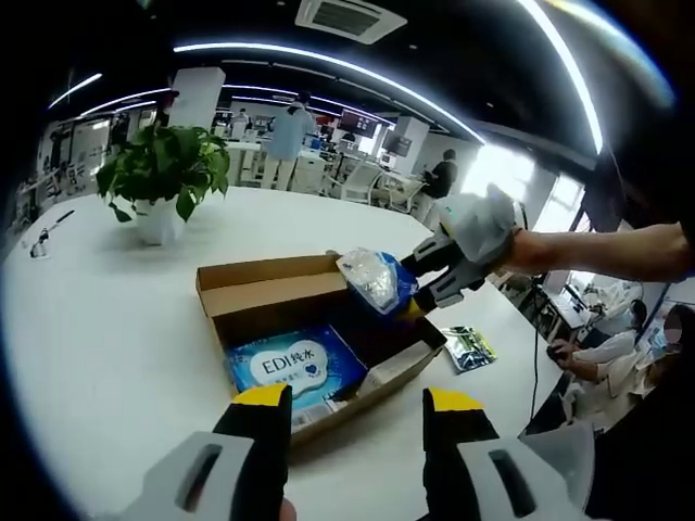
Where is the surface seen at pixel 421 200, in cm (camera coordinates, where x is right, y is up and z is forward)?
(99.4, 127.1, 331.8)

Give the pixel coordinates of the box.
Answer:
(272, 295)

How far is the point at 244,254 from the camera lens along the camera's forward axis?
0.489 m

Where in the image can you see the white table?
(98, 337)

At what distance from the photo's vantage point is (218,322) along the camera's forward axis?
0.754 feet

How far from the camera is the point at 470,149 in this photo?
4.256 metres

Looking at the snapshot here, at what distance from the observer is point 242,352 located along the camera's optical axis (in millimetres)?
256

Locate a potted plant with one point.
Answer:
(163, 179)

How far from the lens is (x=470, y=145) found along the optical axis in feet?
13.902

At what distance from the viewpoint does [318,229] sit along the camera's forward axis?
2.395 ft

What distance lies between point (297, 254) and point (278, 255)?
49 mm

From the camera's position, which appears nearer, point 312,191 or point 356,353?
point 356,353

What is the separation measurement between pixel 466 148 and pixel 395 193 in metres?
3.114

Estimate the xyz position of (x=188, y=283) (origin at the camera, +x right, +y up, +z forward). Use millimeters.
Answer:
(-327, -4, 353)

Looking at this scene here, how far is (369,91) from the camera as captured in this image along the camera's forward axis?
3734 millimetres

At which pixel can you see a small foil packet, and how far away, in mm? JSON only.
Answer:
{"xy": [466, 347], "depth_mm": 453}

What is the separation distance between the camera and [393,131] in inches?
119.10

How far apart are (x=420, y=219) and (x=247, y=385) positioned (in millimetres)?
3602

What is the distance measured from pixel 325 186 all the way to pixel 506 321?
274.6 centimetres

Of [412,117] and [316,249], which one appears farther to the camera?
[412,117]

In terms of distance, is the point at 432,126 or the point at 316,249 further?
the point at 432,126
